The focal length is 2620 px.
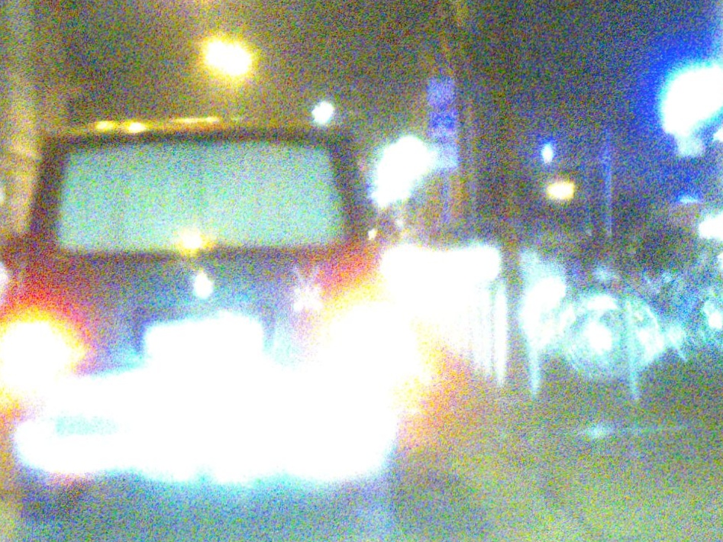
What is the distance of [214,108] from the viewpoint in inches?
458

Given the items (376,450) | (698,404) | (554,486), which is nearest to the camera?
(376,450)

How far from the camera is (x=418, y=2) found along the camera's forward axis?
1617 inches

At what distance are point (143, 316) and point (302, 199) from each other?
0.89 meters

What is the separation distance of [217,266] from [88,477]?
109 centimetres

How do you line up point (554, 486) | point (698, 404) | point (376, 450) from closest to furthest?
point (376, 450)
point (554, 486)
point (698, 404)

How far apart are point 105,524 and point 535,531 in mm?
1977

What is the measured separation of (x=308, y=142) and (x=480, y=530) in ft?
6.63

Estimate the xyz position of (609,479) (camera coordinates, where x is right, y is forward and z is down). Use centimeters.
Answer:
(138, 1455, 115)

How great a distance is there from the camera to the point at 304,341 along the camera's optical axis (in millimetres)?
11654

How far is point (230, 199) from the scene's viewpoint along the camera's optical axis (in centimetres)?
1175

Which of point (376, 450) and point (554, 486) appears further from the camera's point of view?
point (554, 486)

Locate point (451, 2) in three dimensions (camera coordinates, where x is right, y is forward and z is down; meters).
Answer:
(1.44, 41.86, -4.26)

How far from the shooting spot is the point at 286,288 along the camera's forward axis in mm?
11608

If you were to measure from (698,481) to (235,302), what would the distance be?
3714 millimetres

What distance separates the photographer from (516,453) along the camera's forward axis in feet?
52.7

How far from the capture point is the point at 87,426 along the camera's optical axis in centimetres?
1149

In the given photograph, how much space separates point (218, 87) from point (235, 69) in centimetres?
13

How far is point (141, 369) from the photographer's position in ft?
38.0

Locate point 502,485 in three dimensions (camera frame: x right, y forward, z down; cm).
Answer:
(76, 1419, 116)

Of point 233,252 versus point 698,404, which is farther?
point 698,404

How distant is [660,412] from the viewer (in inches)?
755
